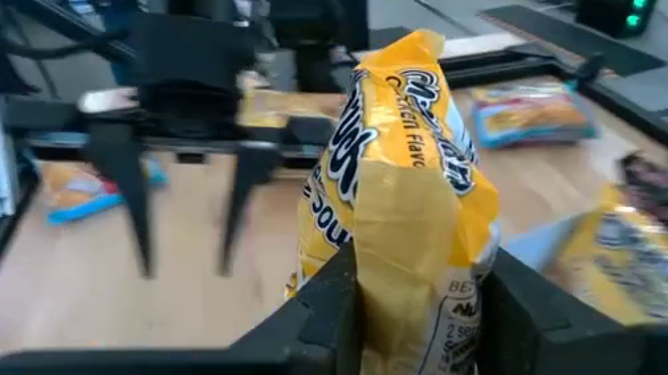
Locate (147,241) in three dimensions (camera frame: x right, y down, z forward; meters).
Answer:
(-0.103, 0.030, 0.245)

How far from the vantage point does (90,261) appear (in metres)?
0.408

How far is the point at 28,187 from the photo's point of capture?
1.656ft

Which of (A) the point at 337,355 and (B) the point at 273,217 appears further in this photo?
(B) the point at 273,217

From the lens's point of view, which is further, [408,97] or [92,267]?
[92,267]

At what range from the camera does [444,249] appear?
0.073m

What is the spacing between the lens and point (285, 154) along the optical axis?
0.295 meters

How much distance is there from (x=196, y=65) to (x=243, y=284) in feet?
0.691

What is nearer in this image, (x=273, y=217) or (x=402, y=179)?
(x=402, y=179)

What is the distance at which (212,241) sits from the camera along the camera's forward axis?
0.415 meters

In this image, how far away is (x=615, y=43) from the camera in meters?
2.653

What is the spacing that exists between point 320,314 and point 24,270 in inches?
17.43

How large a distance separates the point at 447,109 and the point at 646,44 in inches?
129.83

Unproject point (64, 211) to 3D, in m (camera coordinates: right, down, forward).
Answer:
(-0.267, 0.024, 0.441)

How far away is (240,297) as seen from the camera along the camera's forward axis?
360mm

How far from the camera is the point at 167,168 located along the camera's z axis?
51.9cm

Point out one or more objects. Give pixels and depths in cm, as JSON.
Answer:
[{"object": "yellow packet", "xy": [400, 196], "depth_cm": 7.4}]

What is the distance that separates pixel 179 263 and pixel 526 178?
1.187ft
